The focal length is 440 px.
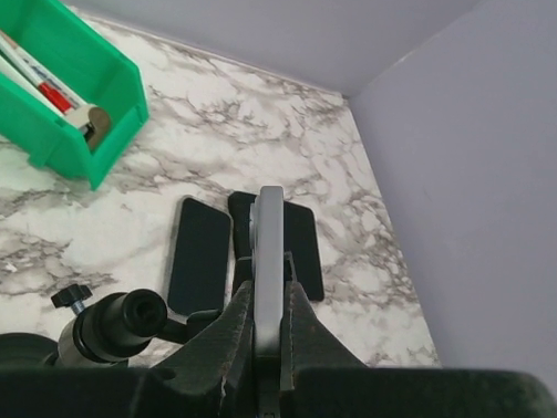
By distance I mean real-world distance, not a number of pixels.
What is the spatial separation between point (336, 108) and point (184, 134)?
1.280 ft

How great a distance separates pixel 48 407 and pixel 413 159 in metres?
0.864

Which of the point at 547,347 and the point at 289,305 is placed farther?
the point at 547,347

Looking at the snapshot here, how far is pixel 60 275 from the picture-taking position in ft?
1.309

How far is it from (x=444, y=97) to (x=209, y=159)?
0.472 m

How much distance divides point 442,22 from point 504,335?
0.561 metres

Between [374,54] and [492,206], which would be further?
[374,54]

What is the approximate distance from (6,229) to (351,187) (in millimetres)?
552

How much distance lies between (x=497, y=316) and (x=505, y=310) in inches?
0.72

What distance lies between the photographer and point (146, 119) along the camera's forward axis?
496mm

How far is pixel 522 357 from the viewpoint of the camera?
692 mm

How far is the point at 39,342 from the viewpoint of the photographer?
35.3 centimetres

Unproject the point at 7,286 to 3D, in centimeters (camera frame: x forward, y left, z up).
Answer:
(36.7, 22.8, -6.6)

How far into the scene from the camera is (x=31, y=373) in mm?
35

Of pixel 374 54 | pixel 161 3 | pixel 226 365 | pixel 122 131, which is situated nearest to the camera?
pixel 226 365

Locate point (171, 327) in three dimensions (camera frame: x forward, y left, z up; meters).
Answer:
(0.178, 0.044, -0.049)

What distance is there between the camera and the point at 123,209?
468 millimetres

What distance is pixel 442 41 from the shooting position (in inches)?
31.68

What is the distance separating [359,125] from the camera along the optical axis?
0.930 metres

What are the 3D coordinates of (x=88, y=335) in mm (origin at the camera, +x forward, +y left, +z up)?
(176, 78, -52)

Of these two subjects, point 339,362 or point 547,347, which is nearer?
point 339,362

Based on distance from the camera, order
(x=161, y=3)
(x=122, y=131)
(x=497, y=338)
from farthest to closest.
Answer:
(x=497, y=338) > (x=161, y=3) > (x=122, y=131)

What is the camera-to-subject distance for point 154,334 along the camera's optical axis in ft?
0.564
